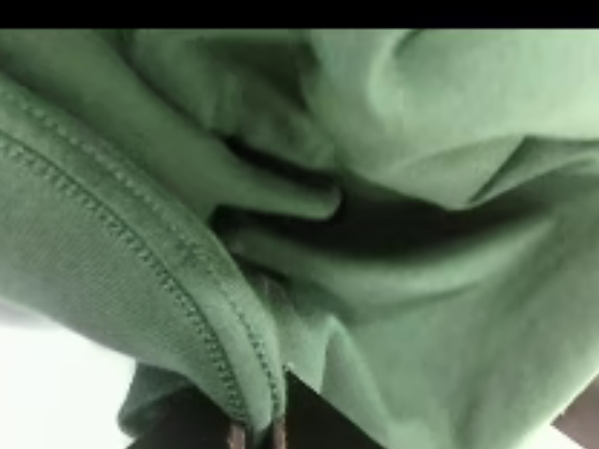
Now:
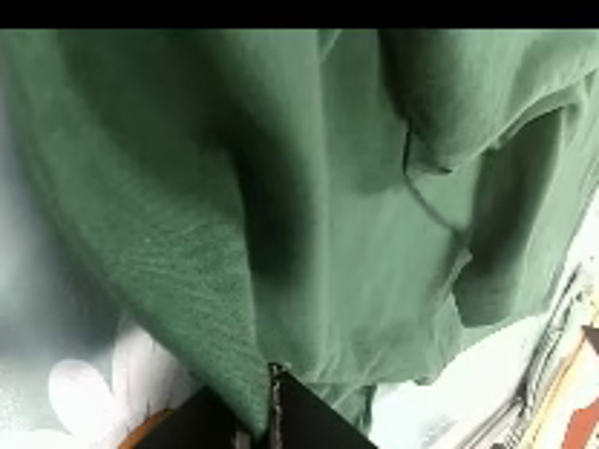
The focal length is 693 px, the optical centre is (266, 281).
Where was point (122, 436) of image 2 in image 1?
out of view
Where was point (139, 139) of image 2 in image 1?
out of view
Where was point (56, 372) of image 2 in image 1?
out of view
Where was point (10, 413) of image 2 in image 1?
out of view
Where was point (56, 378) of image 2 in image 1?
out of view
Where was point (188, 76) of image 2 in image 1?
out of view
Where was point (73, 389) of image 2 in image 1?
out of view
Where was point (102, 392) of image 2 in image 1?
out of view
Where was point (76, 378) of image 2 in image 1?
out of view
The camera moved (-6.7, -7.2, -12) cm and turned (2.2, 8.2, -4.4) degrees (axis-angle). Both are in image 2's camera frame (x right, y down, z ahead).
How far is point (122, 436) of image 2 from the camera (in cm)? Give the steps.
In image 1: out of view, so can't triangulate
Depth by eye ≈ 18.9 cm
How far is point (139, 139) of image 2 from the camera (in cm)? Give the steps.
In image 1: out of view, so can't triangulate
Depth by eye ≈ 14.6 cm
